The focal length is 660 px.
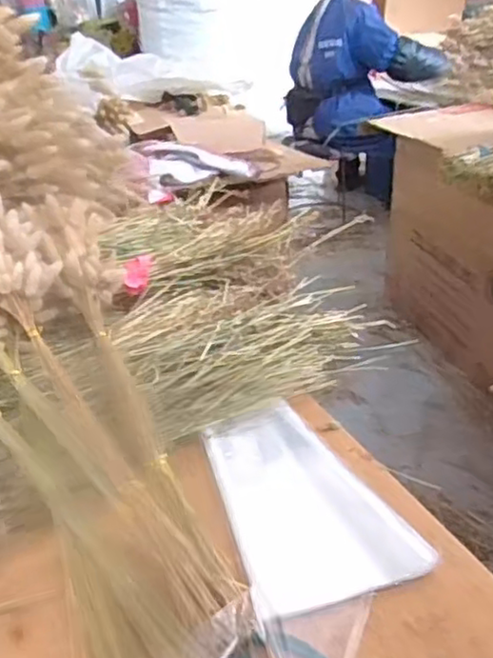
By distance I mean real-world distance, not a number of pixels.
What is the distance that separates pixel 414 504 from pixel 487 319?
1263 mm

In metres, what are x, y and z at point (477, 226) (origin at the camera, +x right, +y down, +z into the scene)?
(0.595, -0.255, 1.764)

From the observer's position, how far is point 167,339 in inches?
32.75

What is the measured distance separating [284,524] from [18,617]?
25.0cm

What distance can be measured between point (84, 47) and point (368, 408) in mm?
1267

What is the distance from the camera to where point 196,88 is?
1.929 meters

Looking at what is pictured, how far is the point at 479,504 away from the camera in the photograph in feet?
4.799

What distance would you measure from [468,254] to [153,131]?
0.895 meters

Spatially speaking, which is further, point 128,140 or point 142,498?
point 128,140

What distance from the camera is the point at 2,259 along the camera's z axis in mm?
723

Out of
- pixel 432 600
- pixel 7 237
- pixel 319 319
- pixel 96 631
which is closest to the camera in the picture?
pixel 96 631

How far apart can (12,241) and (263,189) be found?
39.85 inches

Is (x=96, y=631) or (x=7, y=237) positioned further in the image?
(x=7, y=237)

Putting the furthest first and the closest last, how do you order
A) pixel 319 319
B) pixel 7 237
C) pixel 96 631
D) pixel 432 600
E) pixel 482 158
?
pixel 482 158, pixel 319 319, pixel 7 237, pixel 432 600, pixel 96 631

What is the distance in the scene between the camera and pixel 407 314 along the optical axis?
2.222m

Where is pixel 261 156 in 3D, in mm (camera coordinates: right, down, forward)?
(36, -437, 1787)

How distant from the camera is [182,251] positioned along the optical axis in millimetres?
929

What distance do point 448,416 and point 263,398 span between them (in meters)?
1.045

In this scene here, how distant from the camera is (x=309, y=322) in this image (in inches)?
34.85

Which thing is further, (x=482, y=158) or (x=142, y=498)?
(x=482, y=158)

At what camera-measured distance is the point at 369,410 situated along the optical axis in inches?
71.10

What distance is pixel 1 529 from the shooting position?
60.8cm

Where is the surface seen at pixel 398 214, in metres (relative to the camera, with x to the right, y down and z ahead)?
(0.483, -0.352, 2.179)
